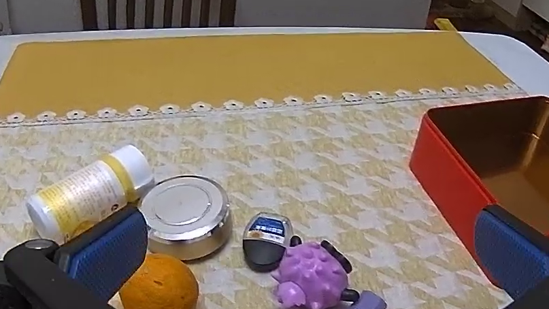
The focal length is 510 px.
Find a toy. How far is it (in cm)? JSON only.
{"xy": [311, 276], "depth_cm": 33.1}
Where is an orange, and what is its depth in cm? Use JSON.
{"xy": [160, 297], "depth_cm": 29.6}
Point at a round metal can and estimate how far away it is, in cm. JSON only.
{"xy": [186, 212], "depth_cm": 38.2}
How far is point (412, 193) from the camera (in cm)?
47.9
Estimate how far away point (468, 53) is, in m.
0.762
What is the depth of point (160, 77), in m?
0.593
